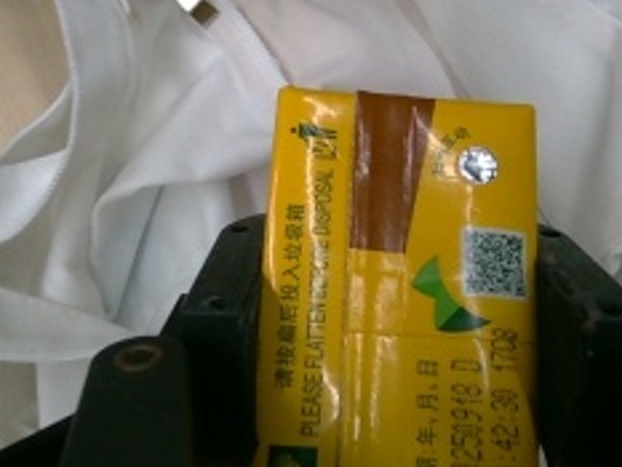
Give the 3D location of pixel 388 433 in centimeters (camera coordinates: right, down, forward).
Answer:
(0.9, 2.3, 6.8)

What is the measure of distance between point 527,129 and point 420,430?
0.040m

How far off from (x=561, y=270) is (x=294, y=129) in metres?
0.038

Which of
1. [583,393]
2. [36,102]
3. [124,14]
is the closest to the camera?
[583,393]

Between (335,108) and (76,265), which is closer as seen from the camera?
(335,108)

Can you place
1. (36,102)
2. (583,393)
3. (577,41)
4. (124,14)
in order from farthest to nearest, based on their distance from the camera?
(36,102) → (577,41) → (124,14) → (583,393)

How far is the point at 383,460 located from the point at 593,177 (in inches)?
6.27

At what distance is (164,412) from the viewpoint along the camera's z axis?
56 millimetres

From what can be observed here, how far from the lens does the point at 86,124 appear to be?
16.9 centimetres

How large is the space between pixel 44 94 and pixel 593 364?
0.227 meters

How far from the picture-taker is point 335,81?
20.7 cm

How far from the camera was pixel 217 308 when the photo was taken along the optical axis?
0.066 m

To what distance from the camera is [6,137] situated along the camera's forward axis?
0.745ft

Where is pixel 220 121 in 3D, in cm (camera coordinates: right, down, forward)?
(-3.1, -3.9, 20.3)

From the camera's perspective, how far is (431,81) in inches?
8.58

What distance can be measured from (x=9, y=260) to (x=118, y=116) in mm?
56

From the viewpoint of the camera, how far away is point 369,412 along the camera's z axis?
0.224ft

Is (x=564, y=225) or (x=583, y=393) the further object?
(x=564, y=225)

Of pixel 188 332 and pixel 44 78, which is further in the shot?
pixel 44 78

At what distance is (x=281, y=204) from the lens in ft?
0.245

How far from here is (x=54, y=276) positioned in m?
0.190

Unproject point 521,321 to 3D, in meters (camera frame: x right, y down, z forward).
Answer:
(0.026, 0.011, 0.071)
